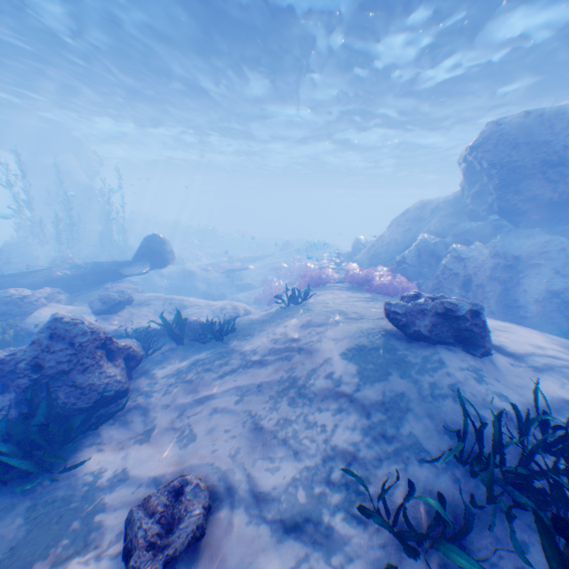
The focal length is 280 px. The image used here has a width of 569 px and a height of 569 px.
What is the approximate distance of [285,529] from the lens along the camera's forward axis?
3.63 m

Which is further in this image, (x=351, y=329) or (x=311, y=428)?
(x=351, y=329)

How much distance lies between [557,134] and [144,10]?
16.1 metres

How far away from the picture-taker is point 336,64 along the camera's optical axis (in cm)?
1477

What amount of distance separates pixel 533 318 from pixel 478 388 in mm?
8048

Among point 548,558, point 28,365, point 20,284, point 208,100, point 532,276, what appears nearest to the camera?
point 548,558

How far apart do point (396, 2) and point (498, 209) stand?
8731 mm

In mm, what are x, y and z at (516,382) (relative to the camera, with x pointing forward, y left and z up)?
(5184, -4220, -1790)

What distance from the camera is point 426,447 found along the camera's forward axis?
14.1 feet

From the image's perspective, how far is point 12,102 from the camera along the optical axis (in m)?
22.4

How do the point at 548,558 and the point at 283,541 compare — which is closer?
the point at 548,558

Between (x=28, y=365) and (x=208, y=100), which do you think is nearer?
(x=28, y=365)

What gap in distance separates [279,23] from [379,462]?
15842mm

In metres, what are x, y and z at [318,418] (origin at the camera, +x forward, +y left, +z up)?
(4.93, -0.59, -2.32)

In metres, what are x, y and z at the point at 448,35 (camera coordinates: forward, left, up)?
(12.16, -7.01, 10.66)

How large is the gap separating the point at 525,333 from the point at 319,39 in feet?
47.1

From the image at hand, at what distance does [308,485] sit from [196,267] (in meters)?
25.5

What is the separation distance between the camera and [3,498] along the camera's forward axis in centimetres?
432

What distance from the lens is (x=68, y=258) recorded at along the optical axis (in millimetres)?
14969

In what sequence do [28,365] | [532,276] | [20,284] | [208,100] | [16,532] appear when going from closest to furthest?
[16,532]
[28,365]
[532,276]
[20,284]
[208,100]

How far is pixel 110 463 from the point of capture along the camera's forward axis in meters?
4.91

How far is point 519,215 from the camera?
10945mm

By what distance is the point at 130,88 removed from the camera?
741 inches
